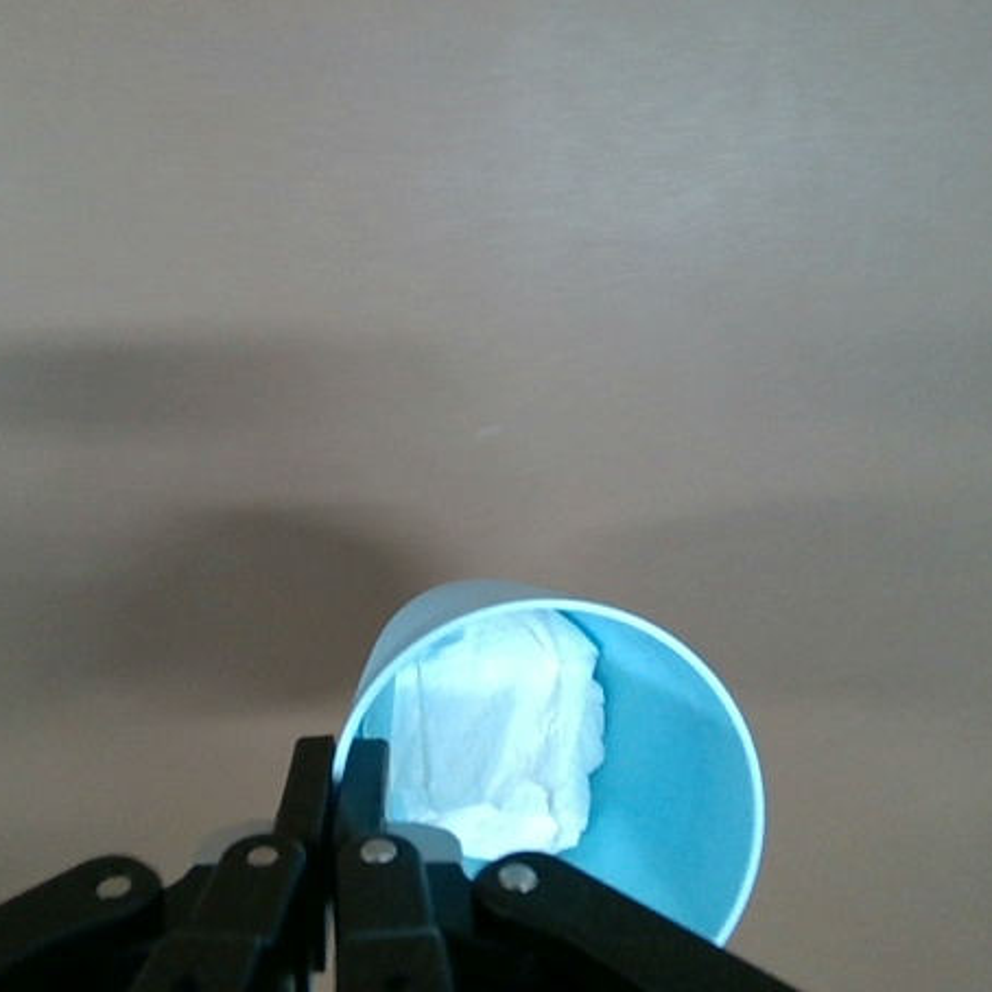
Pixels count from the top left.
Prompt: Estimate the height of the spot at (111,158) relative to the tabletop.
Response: 0.0 centimeters

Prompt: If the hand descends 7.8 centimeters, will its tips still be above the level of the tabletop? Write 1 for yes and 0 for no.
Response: 1

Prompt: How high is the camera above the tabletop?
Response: 27.8 centimeters

